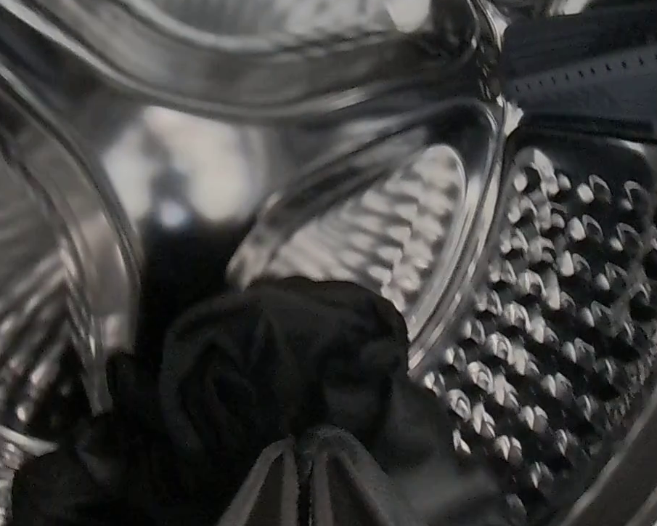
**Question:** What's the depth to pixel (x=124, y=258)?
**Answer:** 172 millimeters

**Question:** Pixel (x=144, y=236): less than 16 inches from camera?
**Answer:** yes

